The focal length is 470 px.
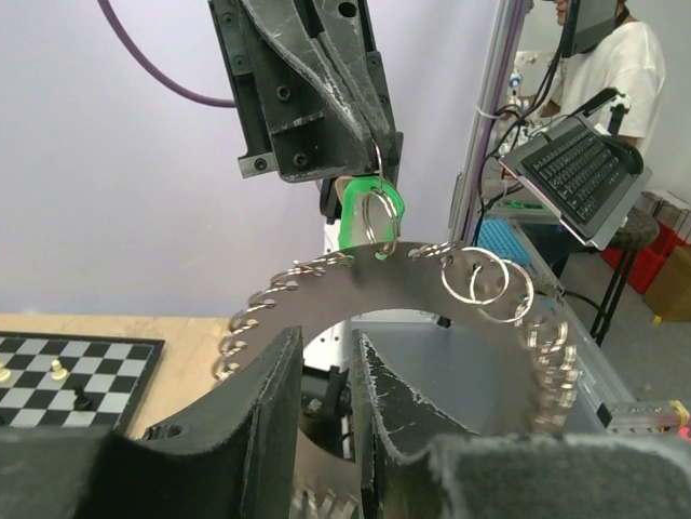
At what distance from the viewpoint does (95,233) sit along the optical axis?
825 millimetres

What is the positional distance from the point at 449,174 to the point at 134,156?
0.524 meters

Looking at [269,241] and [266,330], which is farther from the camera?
[269,241]

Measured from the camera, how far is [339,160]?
0.632 ft

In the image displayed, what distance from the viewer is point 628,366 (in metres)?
2.054

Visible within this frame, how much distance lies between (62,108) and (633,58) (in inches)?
54.93

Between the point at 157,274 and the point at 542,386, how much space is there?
0.826 m

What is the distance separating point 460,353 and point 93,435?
0.875 meters

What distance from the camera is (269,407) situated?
0.096 m

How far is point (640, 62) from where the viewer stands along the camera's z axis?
4.138 ft

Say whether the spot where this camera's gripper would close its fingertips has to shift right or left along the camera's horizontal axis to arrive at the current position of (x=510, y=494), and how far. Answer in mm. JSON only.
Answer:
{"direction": "right", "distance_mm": 17}

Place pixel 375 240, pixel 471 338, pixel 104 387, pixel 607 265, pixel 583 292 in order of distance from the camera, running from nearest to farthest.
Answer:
1. pixel 375 240
2. pixel 104 387
3. pixel 471 338
4. pixel 583 292
5. pixel 607 265

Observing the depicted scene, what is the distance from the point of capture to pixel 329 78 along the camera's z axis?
16.6cm

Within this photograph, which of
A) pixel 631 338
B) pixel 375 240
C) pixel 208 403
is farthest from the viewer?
pixel 631 338

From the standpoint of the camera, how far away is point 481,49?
68.5cm

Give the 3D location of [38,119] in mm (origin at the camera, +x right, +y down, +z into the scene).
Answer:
(-477, -217, 720)

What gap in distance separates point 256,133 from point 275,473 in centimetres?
16.0

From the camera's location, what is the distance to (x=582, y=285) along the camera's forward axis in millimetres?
2452

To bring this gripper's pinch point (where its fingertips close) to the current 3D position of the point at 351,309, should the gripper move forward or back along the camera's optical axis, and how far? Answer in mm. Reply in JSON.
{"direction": "forward", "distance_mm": 20}

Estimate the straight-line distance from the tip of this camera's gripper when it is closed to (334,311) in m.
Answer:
0.022

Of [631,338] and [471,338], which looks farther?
[631,338]

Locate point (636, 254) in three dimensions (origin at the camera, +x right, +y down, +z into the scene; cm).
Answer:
(109.3, -1.8, 171.6)

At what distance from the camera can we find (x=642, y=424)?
0.740 meters

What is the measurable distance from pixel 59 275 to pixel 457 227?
738 mm

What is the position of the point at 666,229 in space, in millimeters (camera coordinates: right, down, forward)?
(1755, -162, 2492)

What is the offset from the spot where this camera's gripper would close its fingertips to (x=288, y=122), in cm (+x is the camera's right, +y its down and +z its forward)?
(-1.9, -8.7, 6.0)
